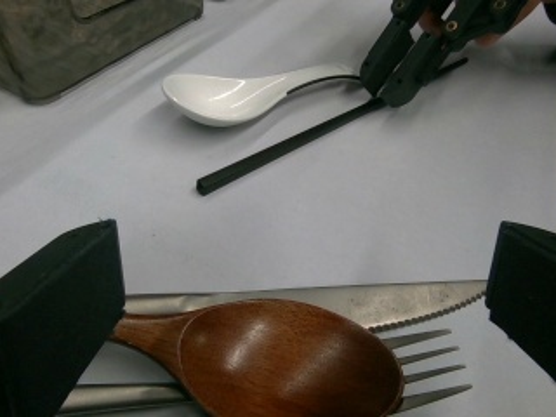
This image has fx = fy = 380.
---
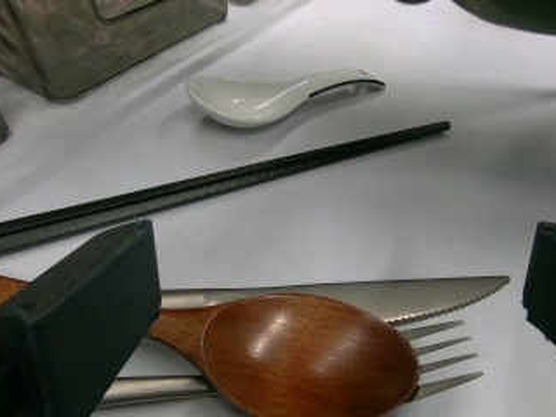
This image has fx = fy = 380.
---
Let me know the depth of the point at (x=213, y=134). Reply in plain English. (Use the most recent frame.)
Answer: The point at (x=213, y=134) sits about 7.9 inches away.
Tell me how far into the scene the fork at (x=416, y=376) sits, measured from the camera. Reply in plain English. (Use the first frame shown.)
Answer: Maybe 5.1 inches.
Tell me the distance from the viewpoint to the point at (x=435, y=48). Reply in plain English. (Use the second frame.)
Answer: I'd say 11.9 inches.
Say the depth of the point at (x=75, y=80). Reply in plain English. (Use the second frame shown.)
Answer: Roughly 7.9 inches from the viewpoint.
